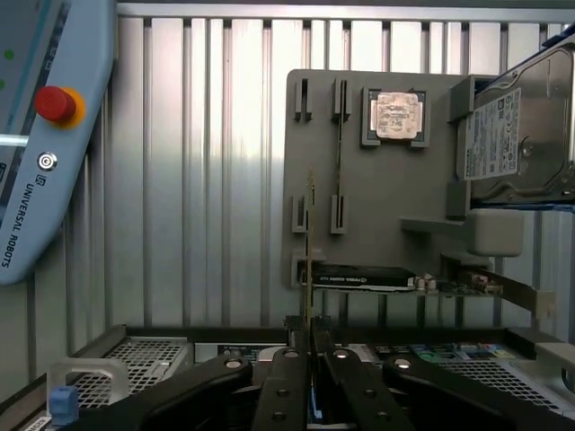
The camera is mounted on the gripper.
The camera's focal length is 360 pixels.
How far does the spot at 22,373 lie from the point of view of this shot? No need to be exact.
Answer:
0.35 meters
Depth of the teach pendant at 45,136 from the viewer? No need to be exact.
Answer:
0.31 meters
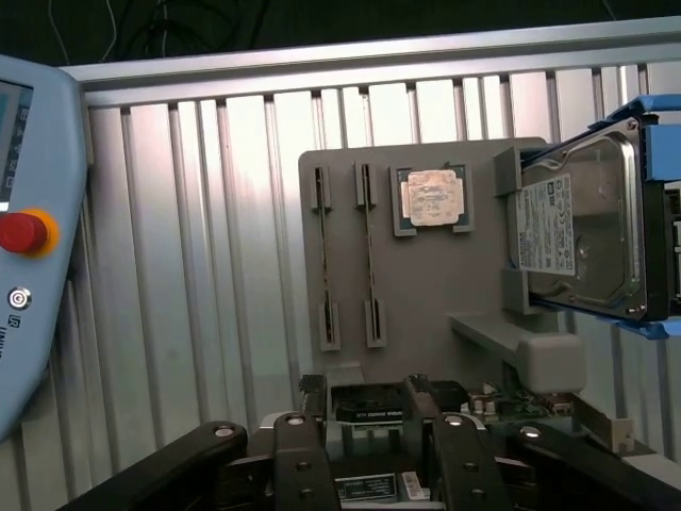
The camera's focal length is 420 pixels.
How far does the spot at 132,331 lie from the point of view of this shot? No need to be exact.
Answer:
0.35 meters
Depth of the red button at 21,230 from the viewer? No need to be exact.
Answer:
0.29 meters
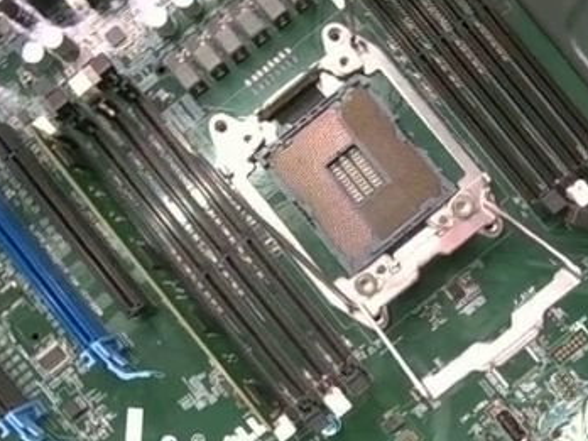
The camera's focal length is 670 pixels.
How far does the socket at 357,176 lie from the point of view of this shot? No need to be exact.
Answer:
0.26 meters
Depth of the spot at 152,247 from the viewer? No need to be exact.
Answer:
0.26 meters
